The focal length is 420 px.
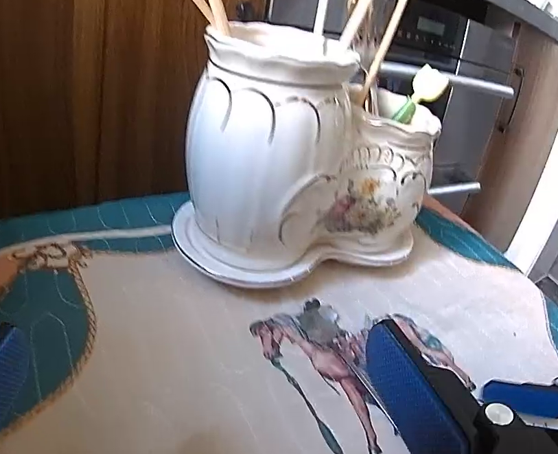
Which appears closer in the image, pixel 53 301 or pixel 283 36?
pixel 53 301

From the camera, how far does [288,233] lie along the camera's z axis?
0.782ft

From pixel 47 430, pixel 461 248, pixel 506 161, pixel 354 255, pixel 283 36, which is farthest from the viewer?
pixel 506 161

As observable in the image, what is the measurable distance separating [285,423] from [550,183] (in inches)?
48.67

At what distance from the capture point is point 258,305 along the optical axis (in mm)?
258

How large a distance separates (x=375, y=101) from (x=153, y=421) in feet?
0.809

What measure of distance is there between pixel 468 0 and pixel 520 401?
78.8cm

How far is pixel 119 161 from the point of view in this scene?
1.481 ft

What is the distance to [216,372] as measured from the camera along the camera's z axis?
8.28 inches

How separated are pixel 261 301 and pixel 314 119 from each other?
0.391ft

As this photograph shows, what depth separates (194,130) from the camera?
22.0cm

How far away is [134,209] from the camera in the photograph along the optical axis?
0.996ft

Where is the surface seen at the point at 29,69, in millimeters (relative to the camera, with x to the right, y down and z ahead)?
(-239, -156, 341)

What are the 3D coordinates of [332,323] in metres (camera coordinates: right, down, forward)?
(0.034, 0.059, 0.258)

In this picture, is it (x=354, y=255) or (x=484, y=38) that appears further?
(x=484, y=38)

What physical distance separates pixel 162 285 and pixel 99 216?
8.0cm

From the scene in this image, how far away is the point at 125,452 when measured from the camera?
159mm

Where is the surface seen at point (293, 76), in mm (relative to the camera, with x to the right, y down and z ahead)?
(8, -70, 189)

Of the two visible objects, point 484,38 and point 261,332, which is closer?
point 261,332

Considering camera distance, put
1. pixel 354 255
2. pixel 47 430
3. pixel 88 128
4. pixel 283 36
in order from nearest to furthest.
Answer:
pixel 47 430, pixel 283 36, pixel 354 255, pixel 88 128

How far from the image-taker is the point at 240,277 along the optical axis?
0.809 ft

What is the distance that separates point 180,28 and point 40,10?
147 mm

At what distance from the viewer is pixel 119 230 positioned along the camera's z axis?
279 mm
